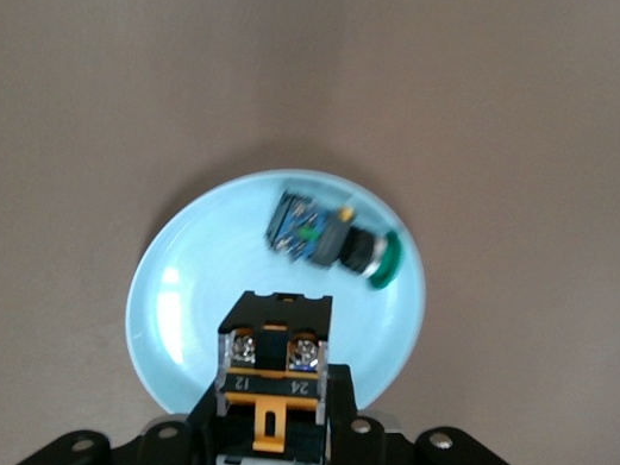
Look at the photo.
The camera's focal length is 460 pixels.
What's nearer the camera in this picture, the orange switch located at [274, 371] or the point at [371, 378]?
The orange switch located at [274, 371].
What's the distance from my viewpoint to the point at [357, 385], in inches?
12.9 inches.
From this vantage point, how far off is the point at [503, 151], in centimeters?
30.8 centimeters.
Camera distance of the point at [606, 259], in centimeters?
35.4 centimeters.
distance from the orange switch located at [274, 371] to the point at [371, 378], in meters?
0.221 meters.
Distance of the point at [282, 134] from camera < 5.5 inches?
Nope.
